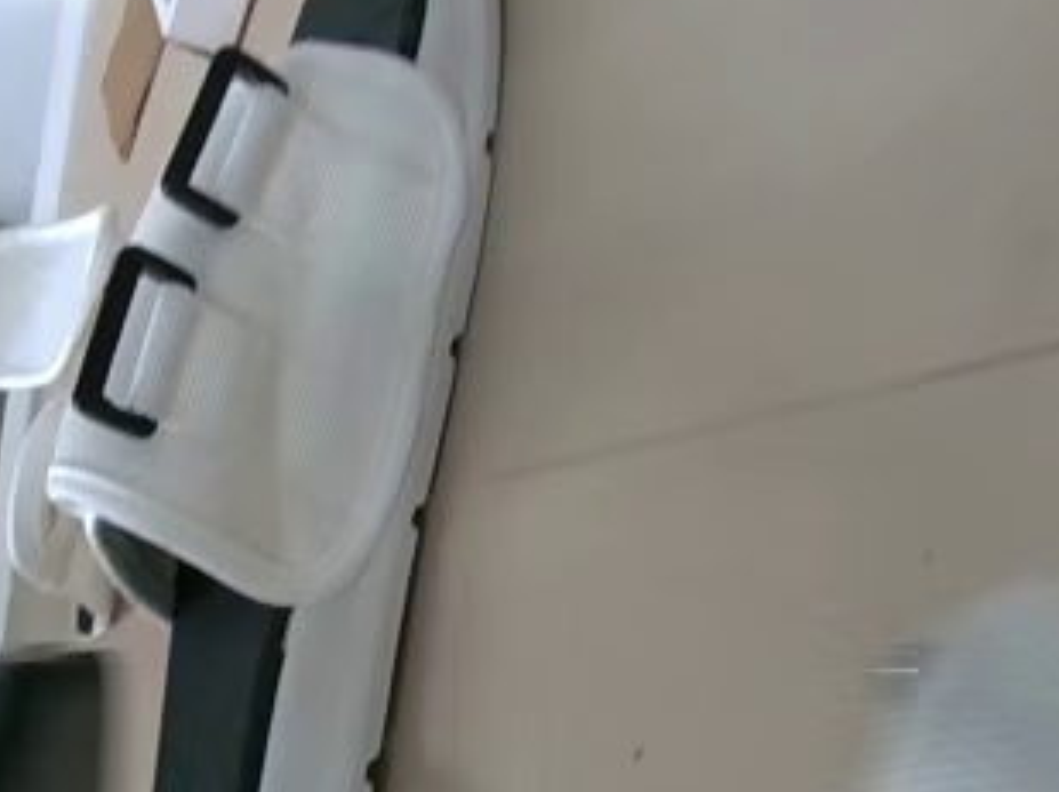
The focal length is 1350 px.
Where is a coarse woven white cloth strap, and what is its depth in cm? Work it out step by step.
Location: (269, 341)
Opposite edges: (203, 571), (362, 50)
Size in the image = √((362 − 203)² + (571 − 50)²) = 545 px
Actual size ≈ 10.8 cm
Depth = focal length × actual size ÷ size in the image = 1350 × 10.8 ÷ 545 = 26.8 cm
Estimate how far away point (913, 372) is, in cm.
16.3
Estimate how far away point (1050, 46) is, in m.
0.15
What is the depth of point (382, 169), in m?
0.26
